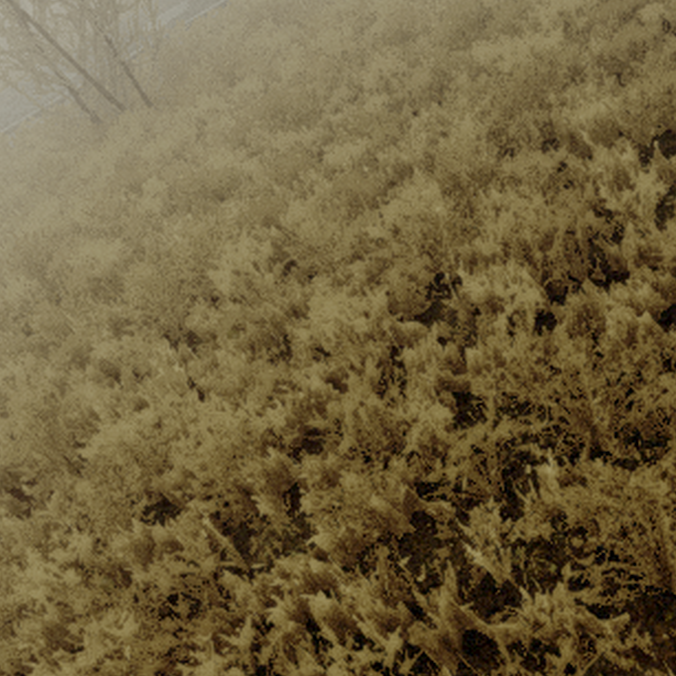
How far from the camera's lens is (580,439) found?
401 cm

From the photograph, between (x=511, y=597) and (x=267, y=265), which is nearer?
(x=511, y=597)

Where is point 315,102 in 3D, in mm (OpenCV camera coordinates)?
(-287, -2914, 8631)

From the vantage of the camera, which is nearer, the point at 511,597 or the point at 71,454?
the point at 511,597

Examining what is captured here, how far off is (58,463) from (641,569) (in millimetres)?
4312

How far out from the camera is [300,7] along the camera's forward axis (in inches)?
488

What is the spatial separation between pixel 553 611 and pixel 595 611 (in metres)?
0.20

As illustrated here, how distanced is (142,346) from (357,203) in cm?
234

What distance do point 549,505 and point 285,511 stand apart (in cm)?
169

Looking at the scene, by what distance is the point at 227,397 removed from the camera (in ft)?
17.1

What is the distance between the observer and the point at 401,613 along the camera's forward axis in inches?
135

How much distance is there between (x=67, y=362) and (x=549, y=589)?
16.6 ft

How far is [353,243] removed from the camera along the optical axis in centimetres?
572

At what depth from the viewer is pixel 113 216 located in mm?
8755

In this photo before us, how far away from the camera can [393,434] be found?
177 inches

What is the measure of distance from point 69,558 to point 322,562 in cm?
175

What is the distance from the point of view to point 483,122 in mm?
6519

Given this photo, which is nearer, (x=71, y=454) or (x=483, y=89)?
(x=71, y=454)

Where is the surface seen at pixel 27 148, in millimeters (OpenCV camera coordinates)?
(-6231, -3800, 13801)

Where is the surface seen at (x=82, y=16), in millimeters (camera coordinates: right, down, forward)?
(-4257, -5346, 11447)

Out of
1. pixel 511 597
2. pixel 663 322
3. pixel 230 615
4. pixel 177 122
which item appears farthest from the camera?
pixel 177 122

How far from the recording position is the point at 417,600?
3.42 meters

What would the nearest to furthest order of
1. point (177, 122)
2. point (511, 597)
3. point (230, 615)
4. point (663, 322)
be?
point (511, 597)
point (230, 615)
point (663, 322)
point (177, 122)
